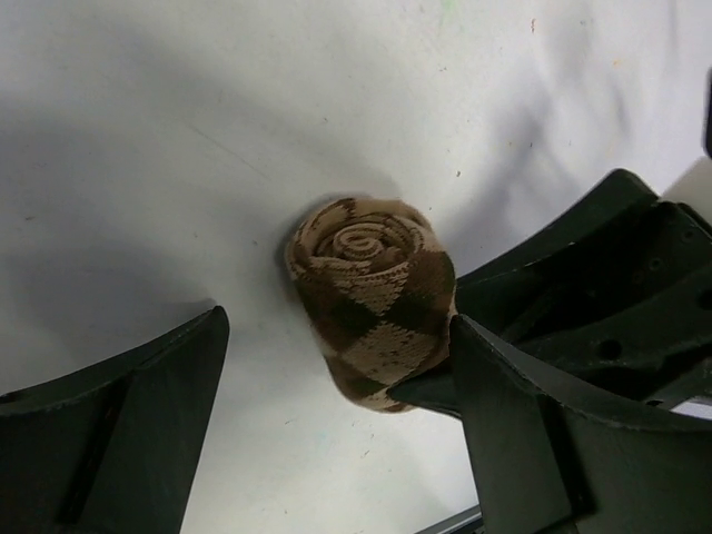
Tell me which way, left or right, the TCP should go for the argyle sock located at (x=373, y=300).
right
